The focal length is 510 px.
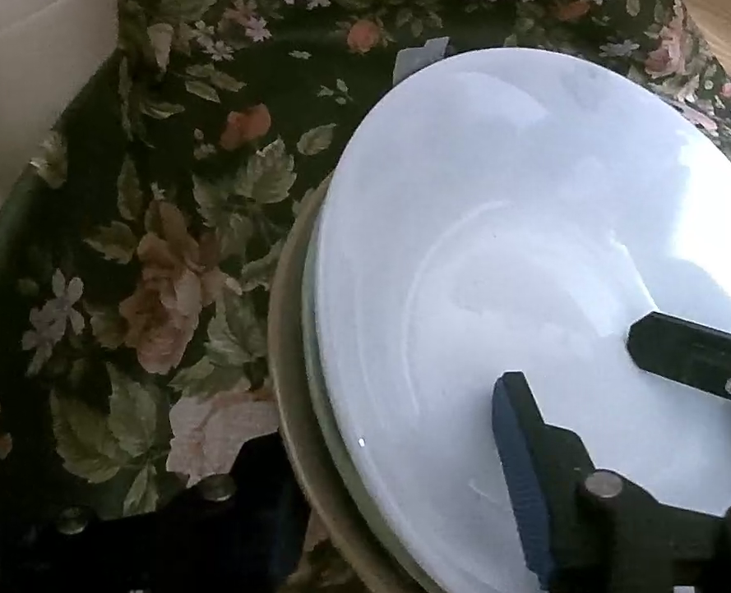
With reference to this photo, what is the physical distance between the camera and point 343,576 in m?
0.118

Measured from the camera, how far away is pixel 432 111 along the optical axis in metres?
0.110

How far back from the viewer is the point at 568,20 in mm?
251

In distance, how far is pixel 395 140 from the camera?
4.09 inches

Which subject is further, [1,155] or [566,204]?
[566,204]

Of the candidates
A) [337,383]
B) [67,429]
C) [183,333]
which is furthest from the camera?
[183,333]

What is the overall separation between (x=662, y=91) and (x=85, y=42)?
0.394 meters

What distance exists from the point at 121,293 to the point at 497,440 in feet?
0.364

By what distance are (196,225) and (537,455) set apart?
13.4 cm

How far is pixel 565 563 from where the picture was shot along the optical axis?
0.206 feet

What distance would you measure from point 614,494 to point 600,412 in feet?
0.207

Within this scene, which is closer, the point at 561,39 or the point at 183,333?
the point at 183,333

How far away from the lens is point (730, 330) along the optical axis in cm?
12.8

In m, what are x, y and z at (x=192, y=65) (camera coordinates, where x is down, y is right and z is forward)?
(-0.099, -0.078, 0.196)

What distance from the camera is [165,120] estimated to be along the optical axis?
177 millimetres

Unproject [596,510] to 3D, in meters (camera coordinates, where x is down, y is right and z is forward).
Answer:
(0.035, 0.036, 0.069)

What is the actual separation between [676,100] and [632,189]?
0.271m

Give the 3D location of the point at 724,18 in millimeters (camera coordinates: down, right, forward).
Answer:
(-252, 324, 322)

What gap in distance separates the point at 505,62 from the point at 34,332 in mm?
134

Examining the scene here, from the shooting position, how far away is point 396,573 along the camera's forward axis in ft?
0.262

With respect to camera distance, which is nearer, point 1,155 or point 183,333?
point 1,155

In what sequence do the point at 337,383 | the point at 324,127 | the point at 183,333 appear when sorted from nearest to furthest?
the point at 337,383 → the point at 183,333 → the point at 324,127

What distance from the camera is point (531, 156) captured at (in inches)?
5.13
